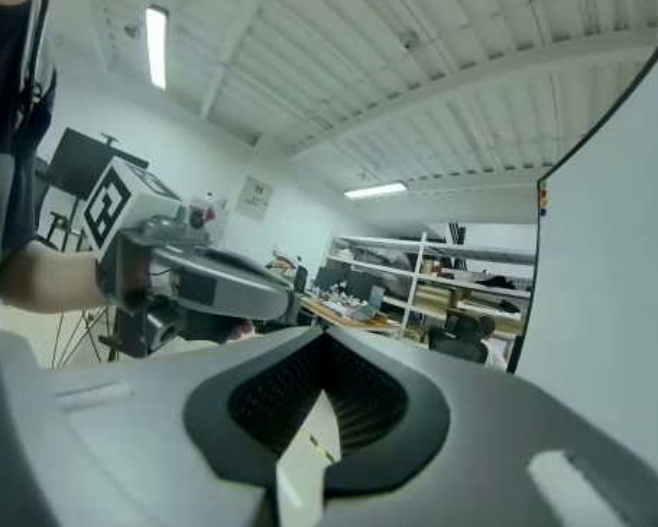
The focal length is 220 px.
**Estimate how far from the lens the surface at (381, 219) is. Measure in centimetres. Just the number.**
413.9

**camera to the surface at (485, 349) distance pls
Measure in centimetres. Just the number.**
117.9

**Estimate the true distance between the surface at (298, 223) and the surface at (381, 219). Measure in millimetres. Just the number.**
1660

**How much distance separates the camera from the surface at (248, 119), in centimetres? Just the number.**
257.8

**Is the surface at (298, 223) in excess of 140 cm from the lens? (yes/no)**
Yes.

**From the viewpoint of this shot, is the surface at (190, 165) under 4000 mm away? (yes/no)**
Yes.

